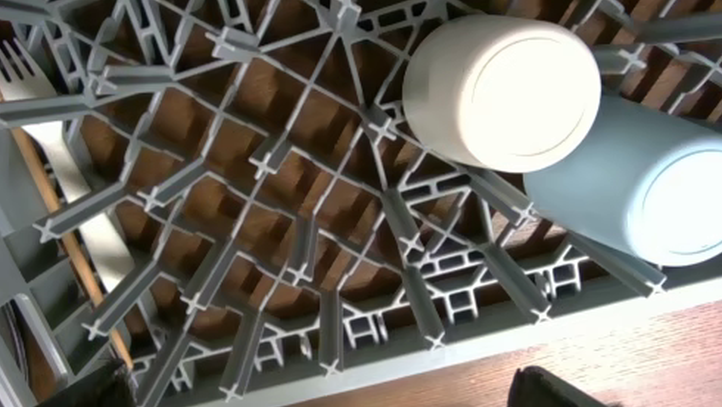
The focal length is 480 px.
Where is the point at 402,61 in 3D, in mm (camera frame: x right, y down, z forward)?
(23, -78, 269)

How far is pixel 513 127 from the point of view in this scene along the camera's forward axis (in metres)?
0.195

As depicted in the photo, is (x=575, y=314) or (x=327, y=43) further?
(x=575, y=314)

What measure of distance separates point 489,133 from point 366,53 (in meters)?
0.112

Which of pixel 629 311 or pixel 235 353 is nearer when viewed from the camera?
pixel 235 353

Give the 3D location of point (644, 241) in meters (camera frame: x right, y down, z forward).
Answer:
(0.120, 0.016, 0.211)

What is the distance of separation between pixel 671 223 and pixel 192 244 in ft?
0.859

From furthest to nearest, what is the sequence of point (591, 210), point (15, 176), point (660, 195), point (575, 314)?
point (575, 314) → point (15, 176) → point (591, 210) → point (660, 195)

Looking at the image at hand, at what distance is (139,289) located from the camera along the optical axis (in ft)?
0.871

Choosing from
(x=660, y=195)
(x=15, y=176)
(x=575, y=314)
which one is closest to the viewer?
(x=660, y=195)

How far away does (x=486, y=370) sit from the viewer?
0.355m

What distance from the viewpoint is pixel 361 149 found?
0.971 ft

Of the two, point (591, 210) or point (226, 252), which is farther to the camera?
point (226, 252)

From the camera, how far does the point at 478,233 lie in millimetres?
312

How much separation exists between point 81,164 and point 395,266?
20.3 centimetres

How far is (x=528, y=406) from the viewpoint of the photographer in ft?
0.294

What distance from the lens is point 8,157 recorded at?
257 millimetres

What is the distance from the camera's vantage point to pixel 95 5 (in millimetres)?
260

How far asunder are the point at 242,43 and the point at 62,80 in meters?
0.112

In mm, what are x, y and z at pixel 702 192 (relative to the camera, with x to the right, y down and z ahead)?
(138, -4, 204)

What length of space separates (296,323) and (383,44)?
0.609ft

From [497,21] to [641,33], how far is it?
4.93 inches

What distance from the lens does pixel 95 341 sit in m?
0.301
